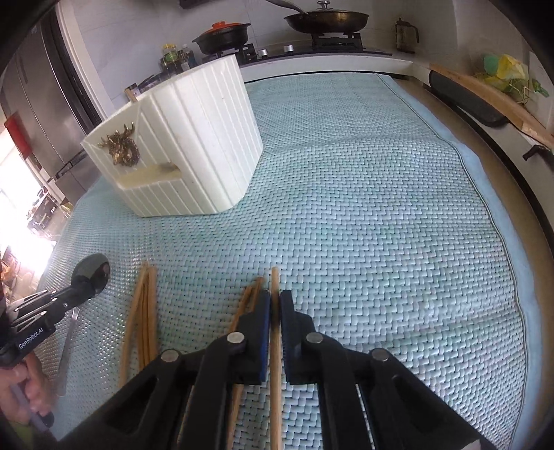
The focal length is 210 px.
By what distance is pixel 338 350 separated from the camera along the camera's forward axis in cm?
6.9

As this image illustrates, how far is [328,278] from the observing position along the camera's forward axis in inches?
5.19

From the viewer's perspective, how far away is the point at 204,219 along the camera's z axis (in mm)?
189

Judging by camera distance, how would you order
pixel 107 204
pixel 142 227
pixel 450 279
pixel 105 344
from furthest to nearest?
1. pixel 107 204
2. pixel 142 227
3. pixel 105 344
4. pixel 450 279

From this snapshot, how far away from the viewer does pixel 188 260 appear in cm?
16.5

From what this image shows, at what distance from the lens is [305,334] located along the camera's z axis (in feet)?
0.267

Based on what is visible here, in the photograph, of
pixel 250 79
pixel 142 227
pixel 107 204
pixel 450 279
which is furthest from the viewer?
pixel 250 79

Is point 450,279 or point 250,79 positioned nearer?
point 450,279

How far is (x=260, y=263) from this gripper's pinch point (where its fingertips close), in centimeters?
3.0

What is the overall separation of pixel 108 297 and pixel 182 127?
178 millimetres

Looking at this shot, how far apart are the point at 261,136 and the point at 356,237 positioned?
19.5 cm

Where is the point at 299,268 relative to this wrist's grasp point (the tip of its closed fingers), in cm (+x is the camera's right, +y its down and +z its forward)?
(1.6, -1.8, 1.2)

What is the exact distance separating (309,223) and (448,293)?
116mm

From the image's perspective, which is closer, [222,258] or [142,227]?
[222,258]

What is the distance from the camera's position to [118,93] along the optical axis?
52.9 cm

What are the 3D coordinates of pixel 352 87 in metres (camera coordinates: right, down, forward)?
(0.163, -0.316, 0.336)

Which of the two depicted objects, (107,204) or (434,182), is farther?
(107,204)

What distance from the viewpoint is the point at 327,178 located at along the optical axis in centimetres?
18.4

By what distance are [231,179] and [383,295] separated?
0.149 metres

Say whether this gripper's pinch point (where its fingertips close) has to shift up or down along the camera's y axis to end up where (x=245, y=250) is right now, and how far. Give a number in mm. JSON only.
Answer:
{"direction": "up", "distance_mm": 28}

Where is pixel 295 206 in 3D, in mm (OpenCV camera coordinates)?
(17, -28, 173)

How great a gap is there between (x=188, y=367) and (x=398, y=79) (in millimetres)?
662

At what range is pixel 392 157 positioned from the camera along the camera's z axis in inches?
7.25

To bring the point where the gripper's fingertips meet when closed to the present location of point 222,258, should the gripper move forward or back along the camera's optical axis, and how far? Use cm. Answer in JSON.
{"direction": "forward", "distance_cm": 2.9}

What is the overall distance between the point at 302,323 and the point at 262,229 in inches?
3.60

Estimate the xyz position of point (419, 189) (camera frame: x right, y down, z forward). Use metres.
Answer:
(0.131, -0.045, 0.155)

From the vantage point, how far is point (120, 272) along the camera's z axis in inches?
7.00
